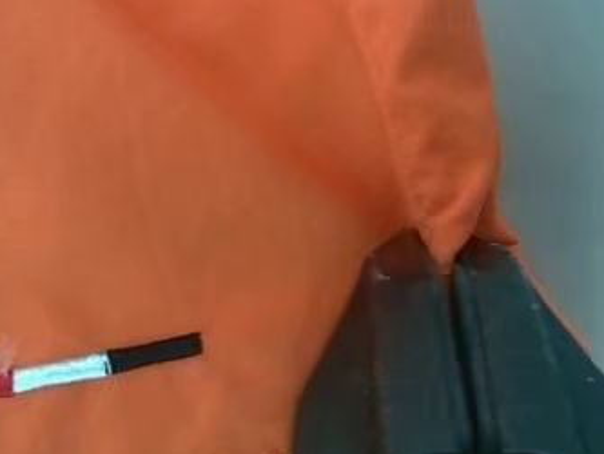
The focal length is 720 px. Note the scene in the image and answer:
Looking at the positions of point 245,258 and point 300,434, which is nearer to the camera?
point 300,434

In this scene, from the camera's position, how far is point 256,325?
0.308 ft

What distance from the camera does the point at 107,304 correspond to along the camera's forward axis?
9.4 centimetres

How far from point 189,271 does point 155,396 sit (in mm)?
17

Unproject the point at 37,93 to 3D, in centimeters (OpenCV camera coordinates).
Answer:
(-3.4, -1.7, 9.5)

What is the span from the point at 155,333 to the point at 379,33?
4.7cm

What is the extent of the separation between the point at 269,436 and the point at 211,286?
0.069 ft

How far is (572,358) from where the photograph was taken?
0.229ft

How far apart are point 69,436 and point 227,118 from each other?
46 millimetres

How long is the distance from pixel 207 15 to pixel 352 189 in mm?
30

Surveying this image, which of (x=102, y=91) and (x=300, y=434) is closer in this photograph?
(x=300, y=434)

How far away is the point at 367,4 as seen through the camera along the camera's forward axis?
0.266 feet

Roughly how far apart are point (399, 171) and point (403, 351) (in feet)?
0.08

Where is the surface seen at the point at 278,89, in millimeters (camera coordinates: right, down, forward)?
(-3, -18, 94)

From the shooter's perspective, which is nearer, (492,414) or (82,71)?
(492,414)

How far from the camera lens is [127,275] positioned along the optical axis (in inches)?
3.71

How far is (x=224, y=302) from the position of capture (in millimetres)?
94

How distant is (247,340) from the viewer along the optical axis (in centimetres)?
9.4

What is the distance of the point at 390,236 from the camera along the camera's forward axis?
0.09m

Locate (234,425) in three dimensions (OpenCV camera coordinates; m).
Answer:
(-0.008, 0.026, 0.093)

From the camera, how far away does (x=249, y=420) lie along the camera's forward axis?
93 mm
